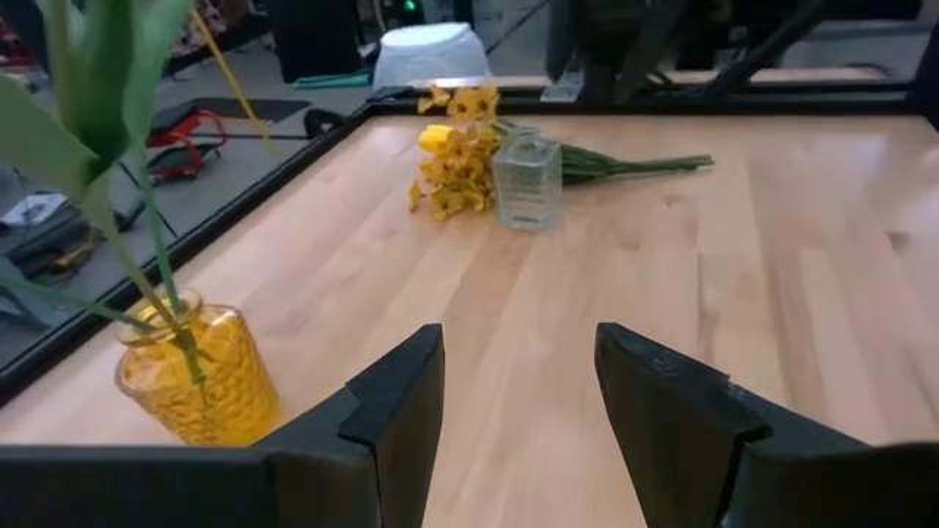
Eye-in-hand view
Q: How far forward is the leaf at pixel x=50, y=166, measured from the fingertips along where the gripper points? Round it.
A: 3 inches.
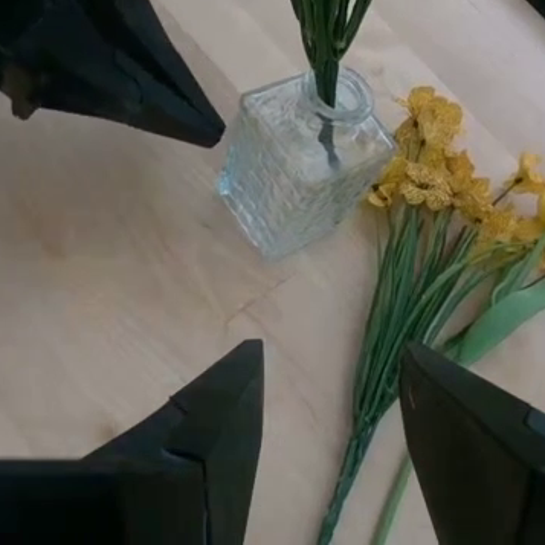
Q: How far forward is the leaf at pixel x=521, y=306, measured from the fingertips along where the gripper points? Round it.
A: 6 inches.
